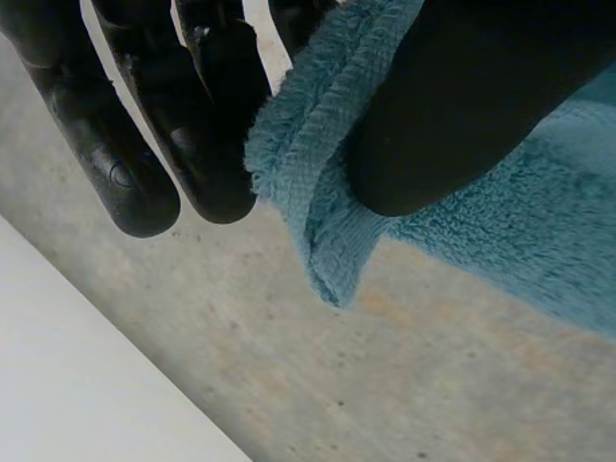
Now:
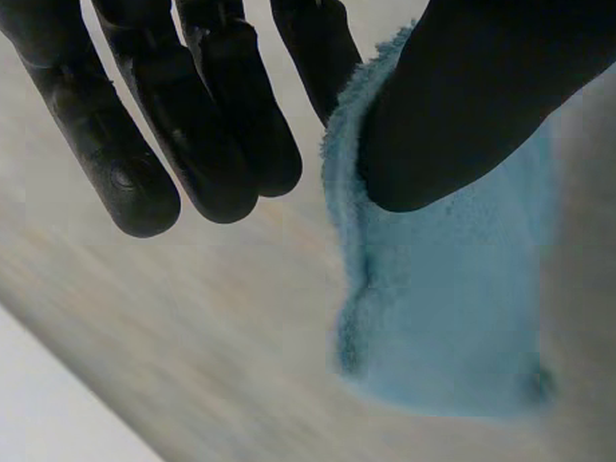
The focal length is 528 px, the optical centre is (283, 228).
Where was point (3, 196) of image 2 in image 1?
[241, 344]
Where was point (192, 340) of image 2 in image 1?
out of view
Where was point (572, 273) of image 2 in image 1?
out of view
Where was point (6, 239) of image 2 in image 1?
[247, 387]
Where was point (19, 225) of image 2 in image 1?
[259, 373]
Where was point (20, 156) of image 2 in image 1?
[255, 303]
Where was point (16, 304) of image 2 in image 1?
[263, 456]
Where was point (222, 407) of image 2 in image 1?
out of view
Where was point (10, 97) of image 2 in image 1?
[240, 245]
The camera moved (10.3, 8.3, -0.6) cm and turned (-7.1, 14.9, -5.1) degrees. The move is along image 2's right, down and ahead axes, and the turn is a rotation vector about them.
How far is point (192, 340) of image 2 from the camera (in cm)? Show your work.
Same point in image 1: out of view, so can't triangulate
Estimated depth ≈ 54.7 cm
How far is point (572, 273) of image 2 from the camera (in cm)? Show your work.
Same point in image 1: out of view, so can't triangulate
Estimated depth ≈ 51.2 cm
